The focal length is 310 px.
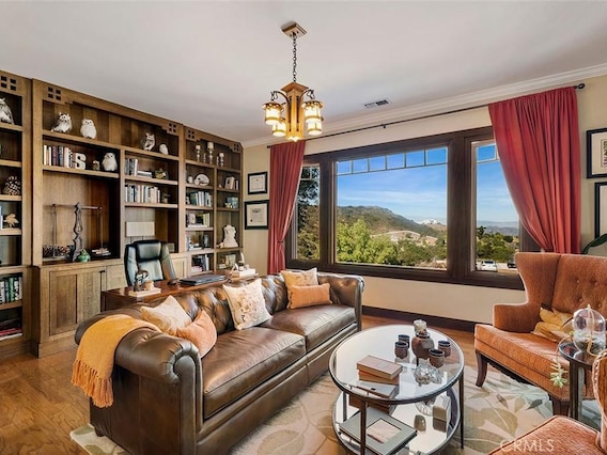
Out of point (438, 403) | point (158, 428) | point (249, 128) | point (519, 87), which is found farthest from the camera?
point (249, 128)

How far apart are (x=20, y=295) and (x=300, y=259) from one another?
3.48 metres

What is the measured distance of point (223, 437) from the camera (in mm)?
1669

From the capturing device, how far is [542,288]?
2518 mm

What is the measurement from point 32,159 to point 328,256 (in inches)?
147

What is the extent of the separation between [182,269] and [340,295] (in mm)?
2549

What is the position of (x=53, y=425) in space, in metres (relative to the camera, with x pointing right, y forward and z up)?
(-1.61, 2.02, -1.28)

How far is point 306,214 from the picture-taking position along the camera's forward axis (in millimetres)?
5157

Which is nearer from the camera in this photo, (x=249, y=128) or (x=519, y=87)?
(x=519, y=87)

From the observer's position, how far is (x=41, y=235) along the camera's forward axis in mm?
3246

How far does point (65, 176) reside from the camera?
372 centimetres

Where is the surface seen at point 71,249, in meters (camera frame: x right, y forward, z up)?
(-2.77, 3.72, -0.26)

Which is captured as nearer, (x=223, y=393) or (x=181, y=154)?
(x=223, y=393)

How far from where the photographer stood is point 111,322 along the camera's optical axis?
5.61 ft

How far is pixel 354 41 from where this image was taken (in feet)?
8.42

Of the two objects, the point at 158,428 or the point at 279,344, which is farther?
the point at 279,344

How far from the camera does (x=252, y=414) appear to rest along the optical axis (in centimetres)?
185

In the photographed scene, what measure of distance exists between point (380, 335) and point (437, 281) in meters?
1.93

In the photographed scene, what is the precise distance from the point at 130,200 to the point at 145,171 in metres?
0.58

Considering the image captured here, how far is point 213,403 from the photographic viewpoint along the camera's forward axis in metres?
1.62

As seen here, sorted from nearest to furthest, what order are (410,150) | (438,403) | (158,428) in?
(158,428)
(438,403)
(410,150)

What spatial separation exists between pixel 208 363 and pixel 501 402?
209 cm

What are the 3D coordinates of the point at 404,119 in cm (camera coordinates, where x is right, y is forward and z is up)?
(133, 414, 143)
